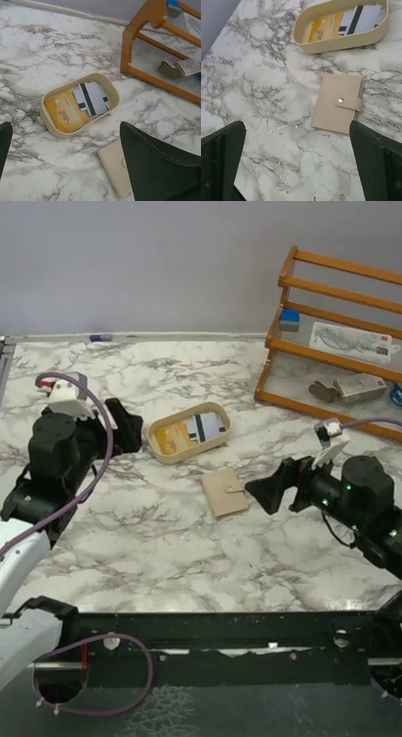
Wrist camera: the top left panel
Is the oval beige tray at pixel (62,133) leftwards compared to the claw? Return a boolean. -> True
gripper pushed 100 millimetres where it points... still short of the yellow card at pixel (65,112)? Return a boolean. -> True
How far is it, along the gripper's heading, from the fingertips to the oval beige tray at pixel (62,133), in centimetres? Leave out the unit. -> 9.5
